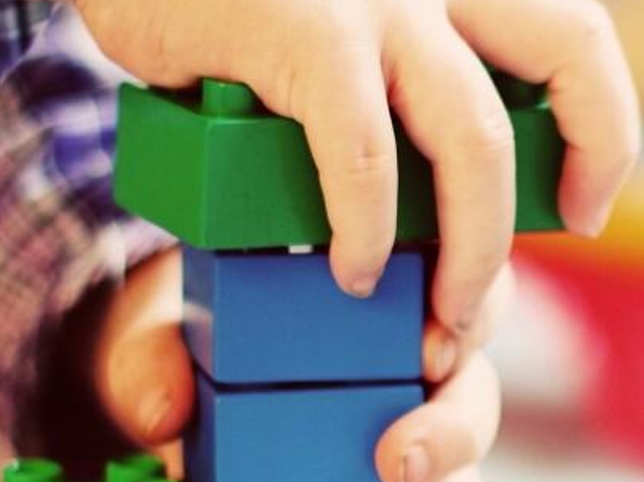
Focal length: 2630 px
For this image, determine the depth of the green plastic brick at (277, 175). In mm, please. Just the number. 351
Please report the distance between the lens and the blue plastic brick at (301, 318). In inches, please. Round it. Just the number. 14
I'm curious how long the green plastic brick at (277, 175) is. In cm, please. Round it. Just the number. 6
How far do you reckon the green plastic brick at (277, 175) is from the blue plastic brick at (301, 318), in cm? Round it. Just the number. 2
